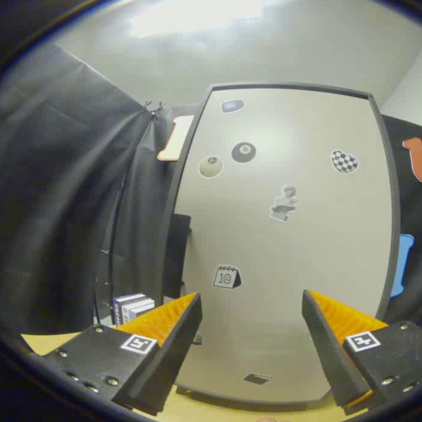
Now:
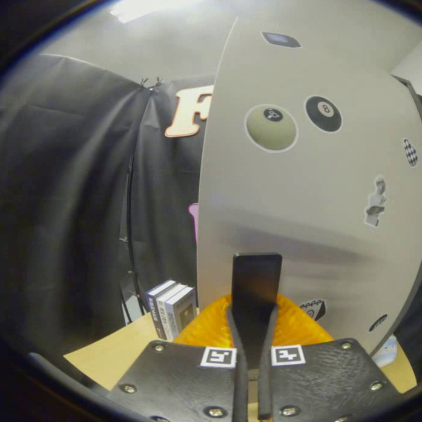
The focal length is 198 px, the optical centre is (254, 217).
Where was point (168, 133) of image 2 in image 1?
[160, 156]
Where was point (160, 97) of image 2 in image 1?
[159, 122]
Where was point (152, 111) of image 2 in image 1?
[151, 134]
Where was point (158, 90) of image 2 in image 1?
[159, 115]
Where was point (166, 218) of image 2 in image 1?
[145, 233]
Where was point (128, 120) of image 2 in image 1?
[128, 139]
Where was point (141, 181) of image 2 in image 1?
[129, 198]
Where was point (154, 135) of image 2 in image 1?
[148, 157]
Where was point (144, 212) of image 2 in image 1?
[127, 226]
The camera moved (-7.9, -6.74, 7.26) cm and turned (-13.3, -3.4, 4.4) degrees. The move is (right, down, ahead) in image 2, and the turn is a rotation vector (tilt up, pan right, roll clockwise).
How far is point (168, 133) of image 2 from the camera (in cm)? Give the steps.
Same point in image 1: (160, 156)
Lens distortion: too large to triangulate
Depth by eye ≈ 58.5 cm
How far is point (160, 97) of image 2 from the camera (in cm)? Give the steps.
Same point in image 1: (159, 122)
Lens distortion: too large to triangulate
Depth by eye ≈ 57.9 cm
